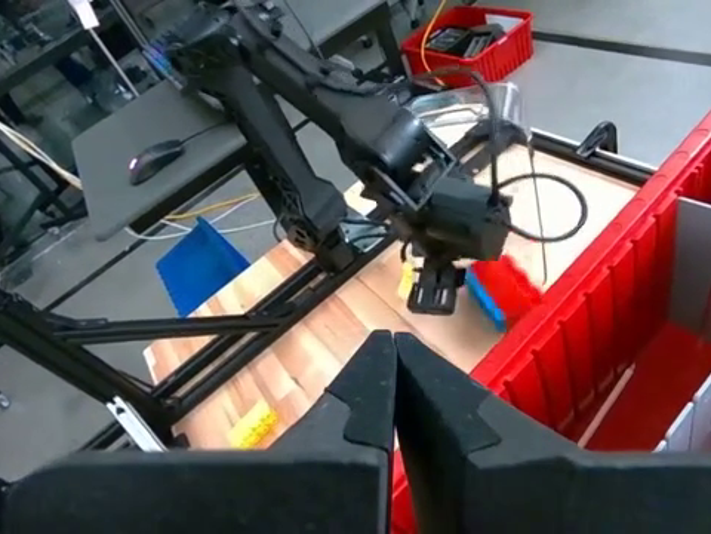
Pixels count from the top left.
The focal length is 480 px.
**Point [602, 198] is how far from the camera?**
Somewhere near 67.8 cm.

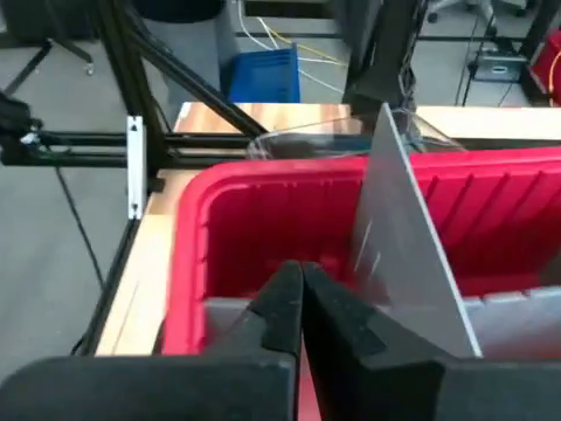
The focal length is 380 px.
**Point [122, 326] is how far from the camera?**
Somewhere near 44.9 cm.

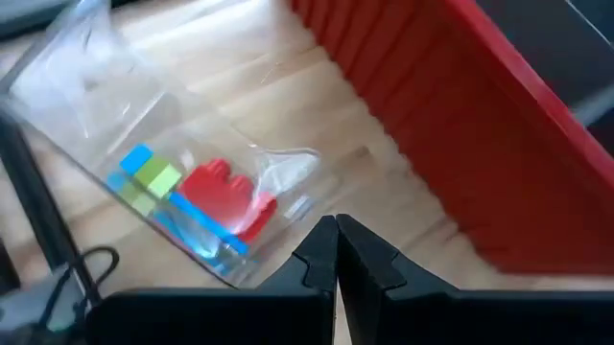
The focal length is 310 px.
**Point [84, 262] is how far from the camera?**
Somewhere near 30.9 cm.

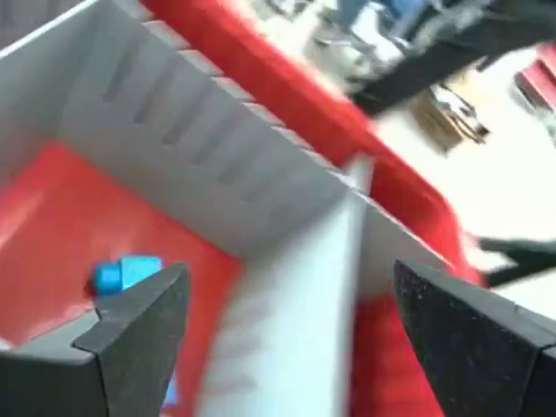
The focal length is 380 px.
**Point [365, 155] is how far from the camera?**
Somewhere near 39.6 cm.

